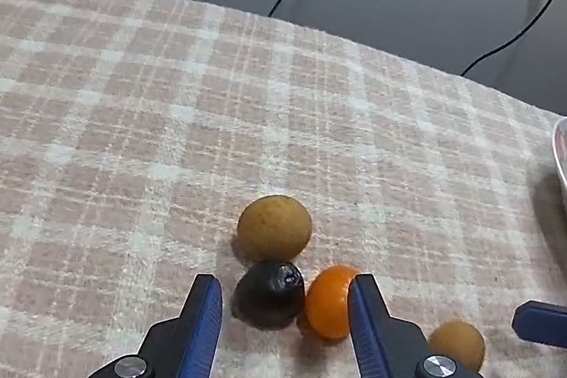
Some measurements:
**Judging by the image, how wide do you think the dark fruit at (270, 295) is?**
25 mm

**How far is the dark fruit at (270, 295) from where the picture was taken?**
139 mm

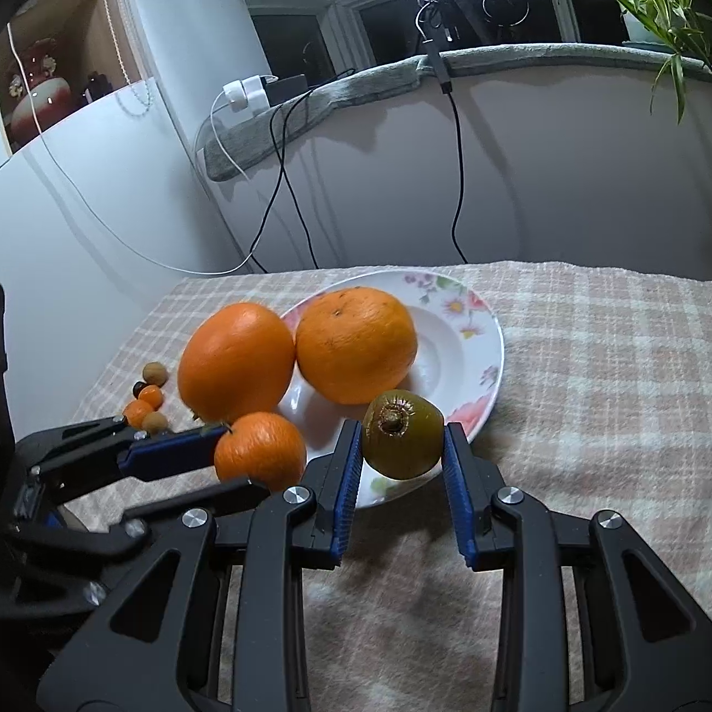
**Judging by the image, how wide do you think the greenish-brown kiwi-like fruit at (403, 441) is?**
29 mm

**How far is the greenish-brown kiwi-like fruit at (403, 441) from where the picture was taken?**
107 mm

